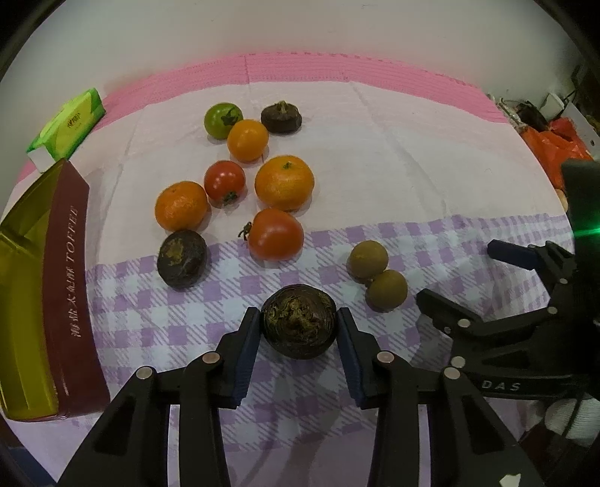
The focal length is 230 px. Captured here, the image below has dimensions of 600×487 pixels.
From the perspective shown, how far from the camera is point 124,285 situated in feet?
0.438

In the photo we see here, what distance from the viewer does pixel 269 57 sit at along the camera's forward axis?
0.296 meters

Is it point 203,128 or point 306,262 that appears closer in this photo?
point 306,262

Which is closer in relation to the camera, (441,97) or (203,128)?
(203,128)

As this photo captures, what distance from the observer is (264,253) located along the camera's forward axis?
132mm

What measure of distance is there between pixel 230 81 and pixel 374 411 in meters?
0.401

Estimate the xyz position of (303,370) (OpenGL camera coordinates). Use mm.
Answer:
(3, -68, -124)

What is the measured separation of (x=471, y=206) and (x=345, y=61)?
1.117 ft

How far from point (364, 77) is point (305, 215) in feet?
0.998

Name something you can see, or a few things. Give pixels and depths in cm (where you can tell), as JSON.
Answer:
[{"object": "purple-checked cloth", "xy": [150, 318], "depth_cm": 12.7}, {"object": "maroon toffee box", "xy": [64, 270]}]

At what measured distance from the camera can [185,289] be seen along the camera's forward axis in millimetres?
136

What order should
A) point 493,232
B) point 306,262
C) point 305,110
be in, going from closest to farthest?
1. point 306,262
2. point 493,232
3. point 305,110

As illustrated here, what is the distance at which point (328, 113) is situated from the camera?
0.224 m

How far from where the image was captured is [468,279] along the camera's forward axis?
0.498 feet

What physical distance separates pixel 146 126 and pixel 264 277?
24.9 cm

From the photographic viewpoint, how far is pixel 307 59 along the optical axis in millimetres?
299

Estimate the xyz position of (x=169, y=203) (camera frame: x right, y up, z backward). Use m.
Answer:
(-0.083, 0.033, -0.130)

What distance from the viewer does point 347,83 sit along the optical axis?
0.264 meters
